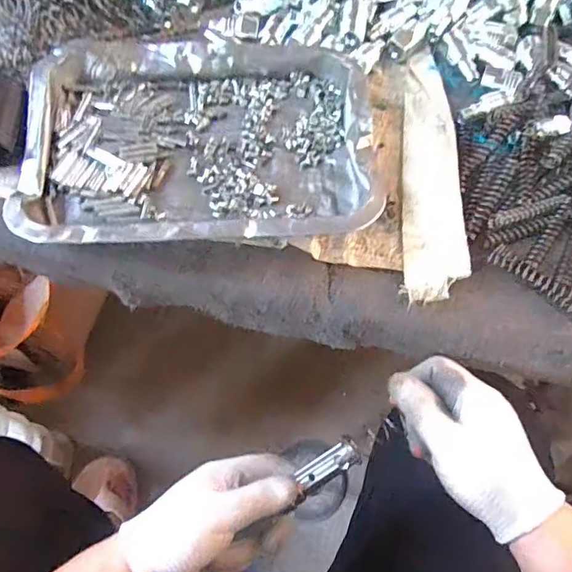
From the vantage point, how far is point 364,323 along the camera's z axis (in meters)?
0.348

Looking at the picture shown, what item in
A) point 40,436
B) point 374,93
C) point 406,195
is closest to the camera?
point 406,195

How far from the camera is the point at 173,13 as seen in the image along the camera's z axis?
457 mm

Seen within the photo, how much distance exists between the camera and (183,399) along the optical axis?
93.3 centimetres

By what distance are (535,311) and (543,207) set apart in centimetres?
8.7

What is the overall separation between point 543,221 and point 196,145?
0.274 m

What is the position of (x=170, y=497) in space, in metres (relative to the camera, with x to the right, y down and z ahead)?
(-0.082, 0.150, 0.341)

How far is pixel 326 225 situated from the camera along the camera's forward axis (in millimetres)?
327

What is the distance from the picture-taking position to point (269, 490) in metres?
0.330

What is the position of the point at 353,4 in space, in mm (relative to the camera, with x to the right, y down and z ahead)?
(59, -244, 444)

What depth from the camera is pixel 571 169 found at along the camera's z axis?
392 mm

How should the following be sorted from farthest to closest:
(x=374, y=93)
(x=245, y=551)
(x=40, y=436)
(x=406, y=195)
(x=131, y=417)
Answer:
1. (x=131, y=417)
2. (x=40, y=436)
3. (x=374, y=93)
4. (x=406, y=195)
5. (x=245, y=551)

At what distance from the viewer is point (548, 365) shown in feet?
1.102

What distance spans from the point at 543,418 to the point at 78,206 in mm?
785

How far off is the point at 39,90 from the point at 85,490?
64.4 centimetres

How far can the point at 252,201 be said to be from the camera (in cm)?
37.0

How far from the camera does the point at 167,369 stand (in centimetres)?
93.2

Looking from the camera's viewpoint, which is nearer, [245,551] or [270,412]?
[245,551]

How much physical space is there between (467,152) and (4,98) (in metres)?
0.357

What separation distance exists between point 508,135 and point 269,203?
204 mm

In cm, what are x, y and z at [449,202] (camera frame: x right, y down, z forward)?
(12.2, -6.1, 37.0)

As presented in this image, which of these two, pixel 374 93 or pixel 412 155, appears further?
pixel 374 93

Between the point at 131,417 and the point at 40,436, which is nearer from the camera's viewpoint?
the point at 40,436
